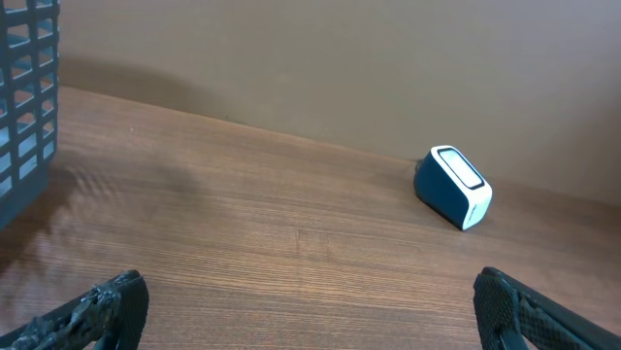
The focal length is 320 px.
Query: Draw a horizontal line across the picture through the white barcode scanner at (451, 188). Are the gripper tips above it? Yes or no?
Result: no
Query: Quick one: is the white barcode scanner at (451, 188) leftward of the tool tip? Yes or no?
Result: no
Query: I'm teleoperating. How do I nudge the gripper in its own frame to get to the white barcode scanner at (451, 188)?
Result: right 21.4 cm; down 15.8 cm; forward 35.6 cm
